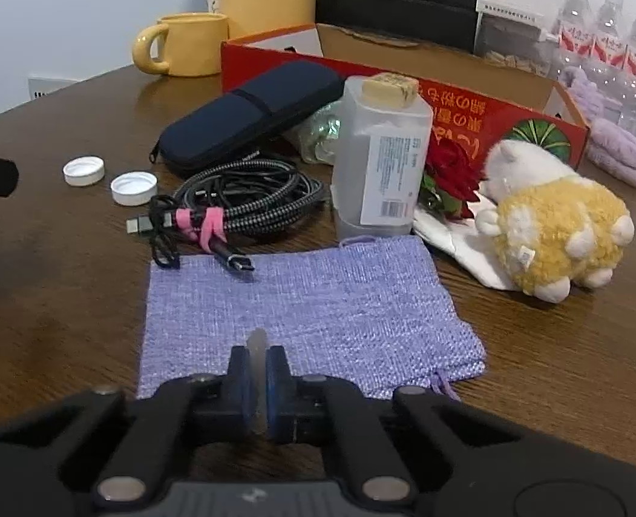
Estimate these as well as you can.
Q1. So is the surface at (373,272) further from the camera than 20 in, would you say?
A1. no

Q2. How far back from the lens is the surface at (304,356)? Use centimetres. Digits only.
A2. 17.8

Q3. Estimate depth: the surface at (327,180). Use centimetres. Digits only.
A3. 31.9

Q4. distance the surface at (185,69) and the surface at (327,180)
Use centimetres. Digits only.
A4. 32.8

